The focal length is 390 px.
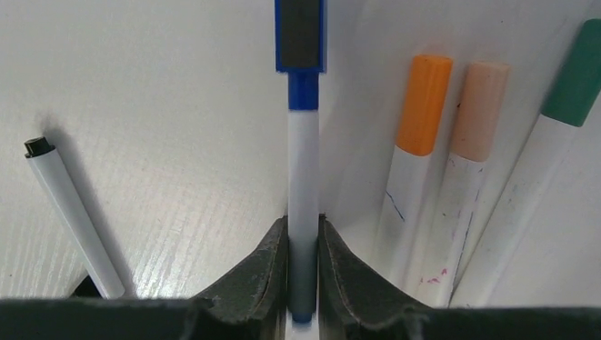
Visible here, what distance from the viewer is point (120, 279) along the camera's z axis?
16.7 cm

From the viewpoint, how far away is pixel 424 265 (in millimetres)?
149

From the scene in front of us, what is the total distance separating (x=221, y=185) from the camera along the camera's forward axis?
5.79 inches

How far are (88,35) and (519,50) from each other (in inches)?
5.43

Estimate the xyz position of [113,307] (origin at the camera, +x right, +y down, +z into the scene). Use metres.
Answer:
(-0.017, 0.012, 0.034)

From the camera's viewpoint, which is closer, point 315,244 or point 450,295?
point 315,244

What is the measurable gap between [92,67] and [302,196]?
84 mm

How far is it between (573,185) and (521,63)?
5.0 cm

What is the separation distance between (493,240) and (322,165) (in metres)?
0.068

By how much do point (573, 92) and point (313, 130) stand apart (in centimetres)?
8.1

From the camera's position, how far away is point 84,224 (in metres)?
0.153

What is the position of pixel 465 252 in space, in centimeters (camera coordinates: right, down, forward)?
(6.2, 3.1, 14.5)

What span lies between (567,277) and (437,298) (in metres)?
0.055

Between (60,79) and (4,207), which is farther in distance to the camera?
(4,207)

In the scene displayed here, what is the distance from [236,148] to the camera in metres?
0.141

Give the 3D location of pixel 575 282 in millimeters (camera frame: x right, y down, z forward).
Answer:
(111, 45, 154)

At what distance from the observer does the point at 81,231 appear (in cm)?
15.3

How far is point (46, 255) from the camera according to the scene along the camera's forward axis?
0.166 metres

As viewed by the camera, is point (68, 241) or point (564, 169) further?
point (68, 241)

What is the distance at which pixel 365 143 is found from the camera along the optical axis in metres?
0.137

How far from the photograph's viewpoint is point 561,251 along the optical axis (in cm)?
14.8
